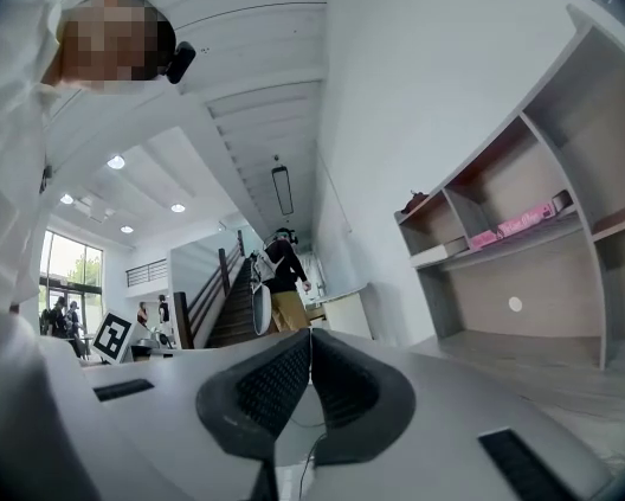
In the real scene, the point at x=261, y=201 and the point at x=315, y=154 are separated by 1.37 meters, point to point.
In this image, the depth of the point at x=305, y=237 is roughly 5.37 meters.
Out of the point at x=339, y=327 and the point at x=261, y=201, the one further from the camera is the point at x=261, y=201.
The direct distance between the point at x=305, y=237 and the point at x=352, y=309 works out to 4.16 meters.
